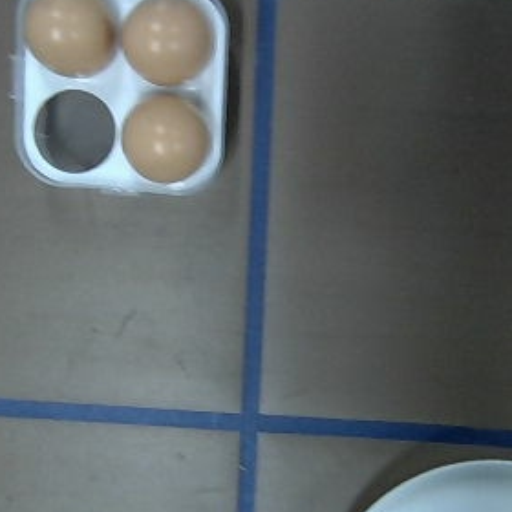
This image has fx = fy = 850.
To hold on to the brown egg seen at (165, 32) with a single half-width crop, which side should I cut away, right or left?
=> Right.
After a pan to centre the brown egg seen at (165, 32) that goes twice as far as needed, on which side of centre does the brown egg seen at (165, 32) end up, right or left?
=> Right.
